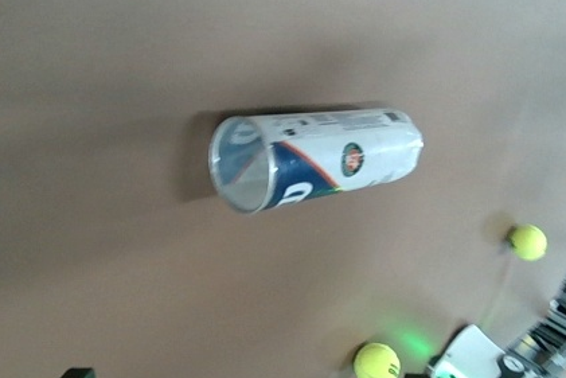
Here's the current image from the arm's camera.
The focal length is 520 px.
- Would you mind estimating how wide the can is?
- 6.9 cm
- distance from camera to the tennis ball @ (375, 363)?
- 76.1 cm
- The can — depth?
- 38.9 cm
